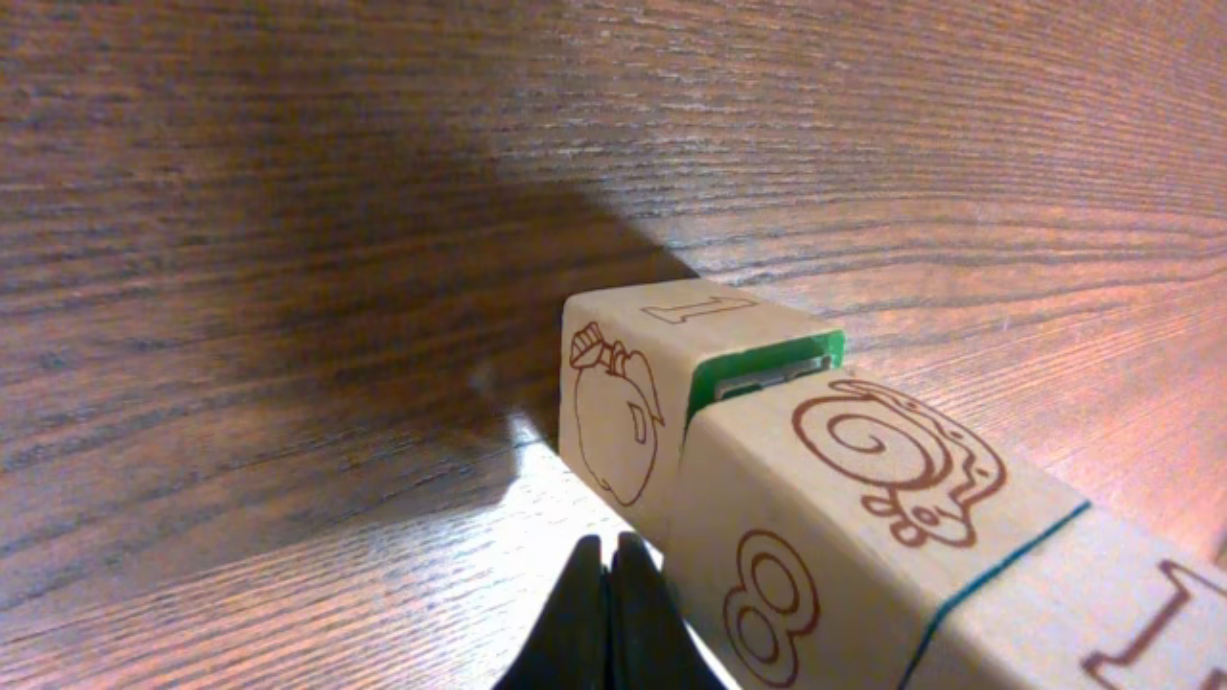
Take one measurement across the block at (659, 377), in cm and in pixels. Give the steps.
Actual size ≈ 3.9 cm
Opposite edges: (572, 468), (743, 291)
Size in the image = √((743 − 572)² + (468 − 291)²) = 246 px
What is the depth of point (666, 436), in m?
0.080
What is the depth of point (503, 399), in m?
0.095
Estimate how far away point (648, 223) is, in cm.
10.0
